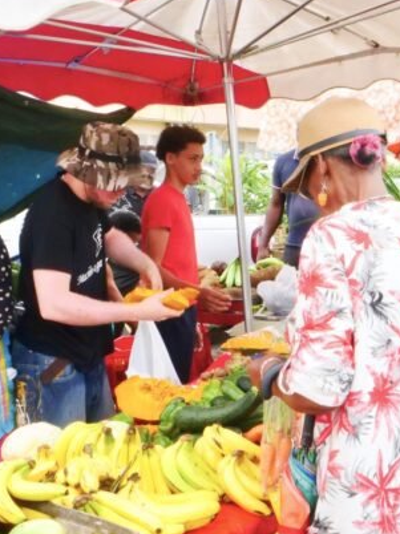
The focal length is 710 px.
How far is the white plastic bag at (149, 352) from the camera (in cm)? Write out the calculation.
Edges: (152, 321), (152, 378)
True span ~ 29.4 cm
Apparent span = 378 - 321 = 57 px
Depth = focal length * true span / apparent span = 710 * 29.4 / 57 = 366.2 cm
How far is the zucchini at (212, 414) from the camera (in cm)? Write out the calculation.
Edges: (172, 424), (261, 402)
True span ~ 33.5 cm
Apparent span = sqrt((261 - 172)**2 + (424 - 402)**2) = 92 px
Depth = focal length * true span / apparent span = 710 * 33.5 / 92 = 258.5 cm
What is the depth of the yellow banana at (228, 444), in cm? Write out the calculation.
Edges: (204, 430), (258, 456)
True span ~ 19.9 cm
Apparent span = sqrt((258 - 204)**2 + (456 - 430)**2) = 60 px
Depth = focal length * true span / apparent span = 710 * 19.9 / 60 = 235.5 cm
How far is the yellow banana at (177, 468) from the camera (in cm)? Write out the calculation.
Edges: (178, 439), (189, 492)
True span ~ 17.2 cm
Apparent span = sqrt((189 - 178)**2 + (492 - 439)**2) = 54 px
Depth = focal length * true span / apparent span = 710 * 17.2 / 54 = 226.1 cm
